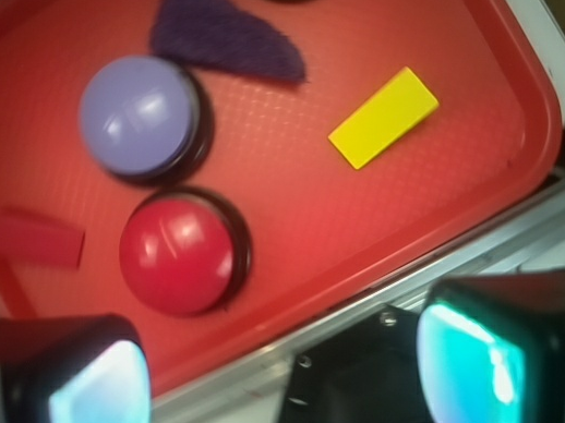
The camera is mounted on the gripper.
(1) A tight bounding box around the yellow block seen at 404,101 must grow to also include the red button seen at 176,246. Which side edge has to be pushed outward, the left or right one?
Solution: left
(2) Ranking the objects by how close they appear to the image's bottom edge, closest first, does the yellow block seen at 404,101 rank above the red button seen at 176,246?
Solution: no
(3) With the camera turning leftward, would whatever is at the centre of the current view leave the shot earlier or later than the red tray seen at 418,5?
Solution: later
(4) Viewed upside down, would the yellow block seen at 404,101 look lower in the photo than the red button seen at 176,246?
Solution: yes
